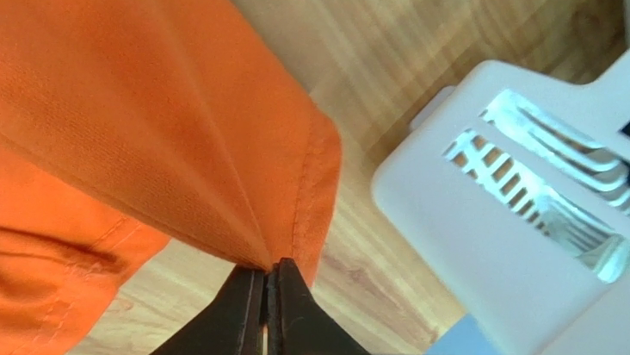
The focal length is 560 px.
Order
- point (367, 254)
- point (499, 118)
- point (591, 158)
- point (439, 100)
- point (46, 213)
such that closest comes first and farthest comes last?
point (46, 213), point (591, 158), point (499, 118), point (439, 100), point (367, 254)

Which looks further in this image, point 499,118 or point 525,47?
point 525,47

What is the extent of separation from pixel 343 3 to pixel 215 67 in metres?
0.056

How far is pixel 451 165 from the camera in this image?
0.704ft

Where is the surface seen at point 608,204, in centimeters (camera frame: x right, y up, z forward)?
(9.0, -0.9, 18.1)

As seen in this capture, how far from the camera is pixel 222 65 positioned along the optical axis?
0.556ft

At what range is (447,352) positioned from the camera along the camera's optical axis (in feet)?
1.417

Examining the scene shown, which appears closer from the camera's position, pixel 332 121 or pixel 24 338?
pixel 24 338

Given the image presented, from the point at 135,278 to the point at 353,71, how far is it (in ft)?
0.386

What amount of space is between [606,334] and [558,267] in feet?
0.082

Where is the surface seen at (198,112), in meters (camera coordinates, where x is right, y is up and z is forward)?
(-0.034, 0.019, 0.158)

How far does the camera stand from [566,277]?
0.177 meters

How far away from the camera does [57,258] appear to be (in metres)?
0.180

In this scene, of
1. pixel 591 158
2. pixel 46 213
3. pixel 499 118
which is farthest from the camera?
pixel 499 118

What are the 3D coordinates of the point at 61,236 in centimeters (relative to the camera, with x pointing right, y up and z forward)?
(-8.6, -2.0, 18.1)

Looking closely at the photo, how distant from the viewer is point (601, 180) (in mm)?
190

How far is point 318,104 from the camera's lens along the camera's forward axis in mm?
216

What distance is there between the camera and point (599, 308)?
16.7 cm

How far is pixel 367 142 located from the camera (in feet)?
0.802

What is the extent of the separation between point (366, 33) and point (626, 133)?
9.2cm

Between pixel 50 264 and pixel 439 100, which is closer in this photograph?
pixel 50 264

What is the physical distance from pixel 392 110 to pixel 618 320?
11.7 cm

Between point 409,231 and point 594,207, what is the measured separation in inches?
2.65
